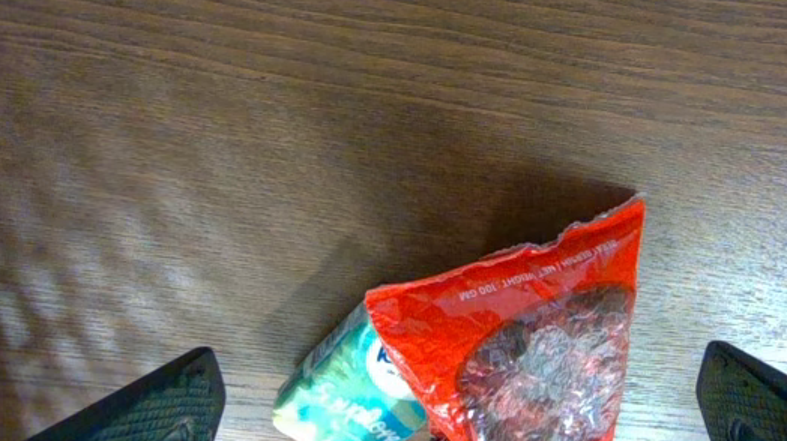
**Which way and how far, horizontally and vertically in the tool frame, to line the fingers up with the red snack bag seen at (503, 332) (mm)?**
It's 14 mm right and 36 mm down.

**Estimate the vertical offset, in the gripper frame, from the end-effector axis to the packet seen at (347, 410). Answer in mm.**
The gripper should go 92 mm down.

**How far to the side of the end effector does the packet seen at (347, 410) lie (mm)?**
That's 47 mm left.

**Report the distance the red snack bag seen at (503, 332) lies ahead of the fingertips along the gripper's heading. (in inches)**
2.1 in or so.

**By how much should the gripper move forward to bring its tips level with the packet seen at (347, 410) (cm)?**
7.0 cm in the pointing direction.

